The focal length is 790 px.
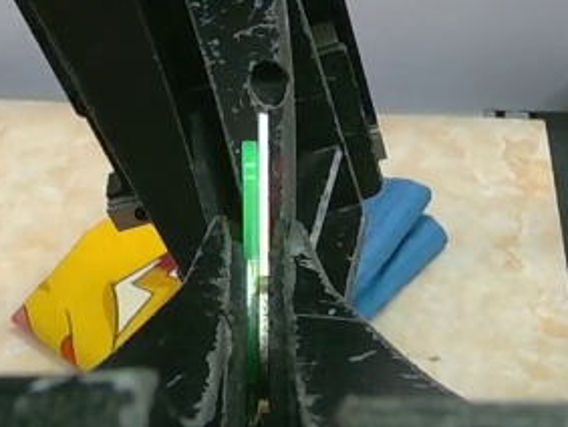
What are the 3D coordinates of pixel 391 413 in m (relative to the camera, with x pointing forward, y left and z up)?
(0.035, -0.005, -0.009)

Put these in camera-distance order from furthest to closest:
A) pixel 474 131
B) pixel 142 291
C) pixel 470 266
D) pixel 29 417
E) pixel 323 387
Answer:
pixel 474 131 > pixel 470 266 > pixel 142 291 > pixel 323 387 > pixel 29 417

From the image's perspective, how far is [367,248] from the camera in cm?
52.2

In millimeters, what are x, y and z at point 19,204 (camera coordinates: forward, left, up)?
(643, 219, 8)

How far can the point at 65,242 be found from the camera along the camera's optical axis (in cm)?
60.1

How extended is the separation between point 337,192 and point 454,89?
1.979 ft

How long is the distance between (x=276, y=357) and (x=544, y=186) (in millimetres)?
565

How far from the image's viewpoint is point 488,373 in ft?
1.57

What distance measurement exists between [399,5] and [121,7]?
611 mm

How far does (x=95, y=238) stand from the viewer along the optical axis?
54.8 centimetres

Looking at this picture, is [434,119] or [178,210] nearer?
[178,210]

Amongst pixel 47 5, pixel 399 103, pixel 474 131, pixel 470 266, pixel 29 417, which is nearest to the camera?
pixel 29 417

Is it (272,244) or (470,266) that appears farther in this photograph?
(470,266)

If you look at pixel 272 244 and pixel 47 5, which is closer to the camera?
pixel 272 244

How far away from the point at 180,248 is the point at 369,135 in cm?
6.6

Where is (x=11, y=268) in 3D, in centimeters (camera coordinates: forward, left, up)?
(58.2, 20.2, -4.1)

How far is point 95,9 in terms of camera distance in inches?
6.03

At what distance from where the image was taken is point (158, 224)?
16.2cm

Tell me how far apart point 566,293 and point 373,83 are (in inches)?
12.82

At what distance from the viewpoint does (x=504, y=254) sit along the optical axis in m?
0.56

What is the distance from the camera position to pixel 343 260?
0.19 meters

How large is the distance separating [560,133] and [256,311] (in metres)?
0.64

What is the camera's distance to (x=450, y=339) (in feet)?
1.65
